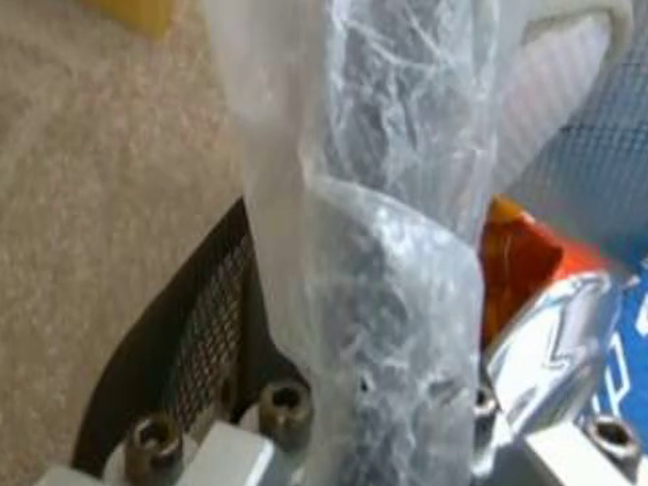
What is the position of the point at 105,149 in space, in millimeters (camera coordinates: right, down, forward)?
(-172, -55, 504)

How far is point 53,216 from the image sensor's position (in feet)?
1.51

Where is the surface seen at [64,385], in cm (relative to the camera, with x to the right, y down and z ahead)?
(-16.6, 6.8, 40.6)

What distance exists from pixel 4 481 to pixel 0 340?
2.86 inches

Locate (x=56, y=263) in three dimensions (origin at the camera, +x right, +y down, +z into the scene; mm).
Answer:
(-188, 11, 445)

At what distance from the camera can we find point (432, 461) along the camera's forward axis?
0.316 feet

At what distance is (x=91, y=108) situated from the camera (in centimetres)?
51.9

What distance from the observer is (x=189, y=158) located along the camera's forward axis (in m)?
0.52

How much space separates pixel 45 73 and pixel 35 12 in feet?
0.19

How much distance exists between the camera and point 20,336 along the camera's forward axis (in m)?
0.41

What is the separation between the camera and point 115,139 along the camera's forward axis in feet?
1.68

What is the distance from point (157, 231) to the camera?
0.48 m

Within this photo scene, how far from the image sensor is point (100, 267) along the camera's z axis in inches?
17.82

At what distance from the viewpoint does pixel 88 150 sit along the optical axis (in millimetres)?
498

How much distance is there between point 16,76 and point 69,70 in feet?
0.14
